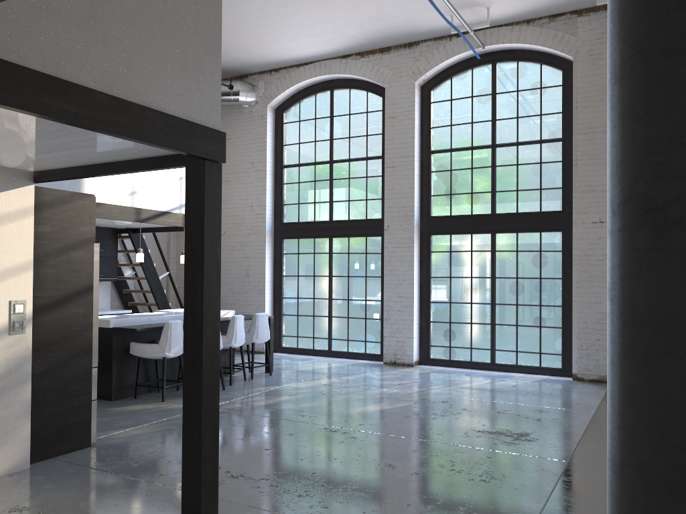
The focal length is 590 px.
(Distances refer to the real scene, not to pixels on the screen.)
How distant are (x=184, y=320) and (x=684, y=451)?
287cm

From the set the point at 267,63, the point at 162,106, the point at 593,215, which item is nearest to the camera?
the point at 162,106

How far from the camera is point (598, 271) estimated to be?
8497 millimetres

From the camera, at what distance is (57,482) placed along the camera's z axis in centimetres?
424

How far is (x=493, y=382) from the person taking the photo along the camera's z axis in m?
8.42

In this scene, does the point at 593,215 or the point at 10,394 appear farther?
the point at 593,215

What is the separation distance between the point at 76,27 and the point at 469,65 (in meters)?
7.97

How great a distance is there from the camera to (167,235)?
12318 mm

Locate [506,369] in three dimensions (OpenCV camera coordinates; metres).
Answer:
(2.57, 1.63, 9.36)

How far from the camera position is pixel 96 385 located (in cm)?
520

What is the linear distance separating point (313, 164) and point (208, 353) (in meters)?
7.97

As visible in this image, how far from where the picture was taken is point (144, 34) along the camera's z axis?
3188mm

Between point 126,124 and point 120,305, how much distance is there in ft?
28.9

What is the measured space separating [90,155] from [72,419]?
234cm

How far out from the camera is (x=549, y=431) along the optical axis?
5771 millimetres

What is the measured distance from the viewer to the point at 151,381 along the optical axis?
736 centimetres

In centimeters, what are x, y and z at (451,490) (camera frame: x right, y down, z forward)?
(76, 157, 416)

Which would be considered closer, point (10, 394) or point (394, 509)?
point (394, 509)

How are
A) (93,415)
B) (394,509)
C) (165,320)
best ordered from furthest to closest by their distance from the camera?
(165,320)
(93,415)
(394,509)

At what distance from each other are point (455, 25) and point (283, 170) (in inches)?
163

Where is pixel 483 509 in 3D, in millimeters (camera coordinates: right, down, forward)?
(903, 1567, 3820)

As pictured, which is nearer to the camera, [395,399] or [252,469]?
[252,469]

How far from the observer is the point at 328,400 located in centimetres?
711
